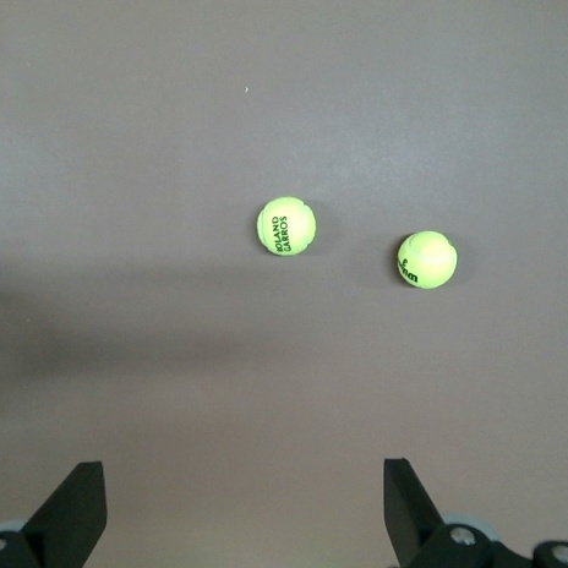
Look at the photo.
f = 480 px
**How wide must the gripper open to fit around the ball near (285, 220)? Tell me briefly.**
Roughly 0.066 m.

